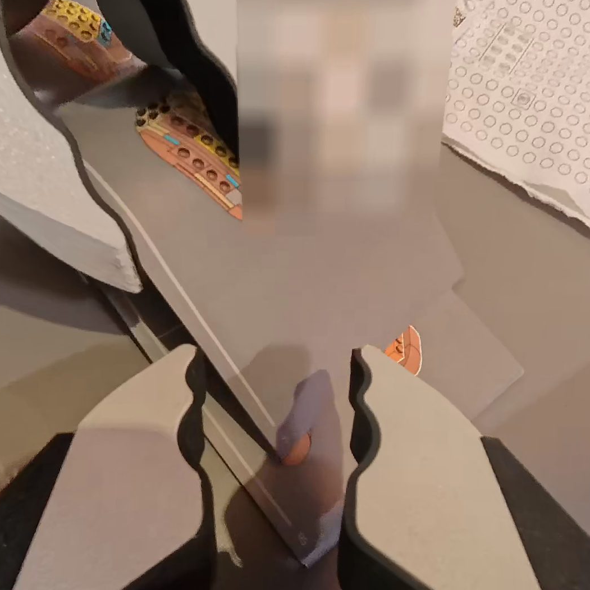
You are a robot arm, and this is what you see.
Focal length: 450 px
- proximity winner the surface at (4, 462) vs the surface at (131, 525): surface at (131, 525)
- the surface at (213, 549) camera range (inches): 2.7
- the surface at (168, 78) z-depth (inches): 6.4
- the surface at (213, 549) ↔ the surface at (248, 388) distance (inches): 3.1
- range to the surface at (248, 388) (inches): 5.8
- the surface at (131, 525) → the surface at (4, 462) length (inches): 3.9
